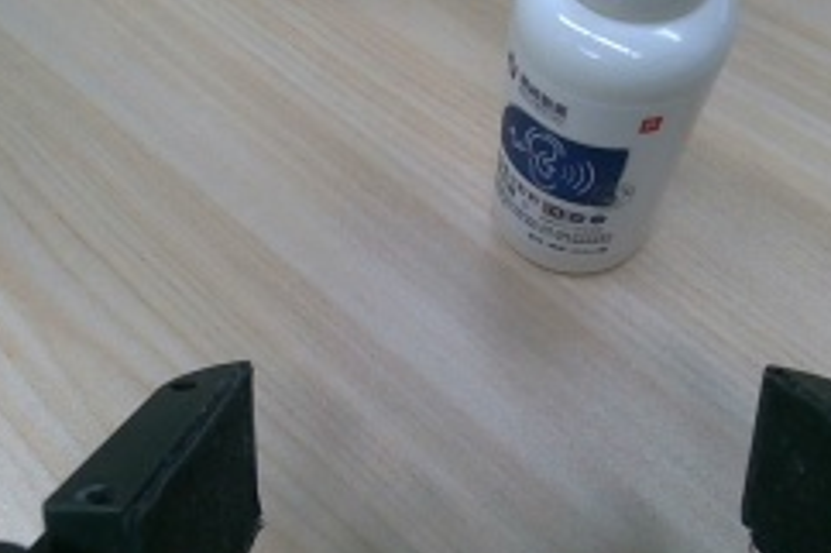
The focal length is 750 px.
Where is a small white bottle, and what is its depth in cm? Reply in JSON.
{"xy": [606, 104], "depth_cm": 10.0}
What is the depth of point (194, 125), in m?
0.154
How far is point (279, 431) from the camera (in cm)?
12.7
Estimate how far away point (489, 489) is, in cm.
12.3
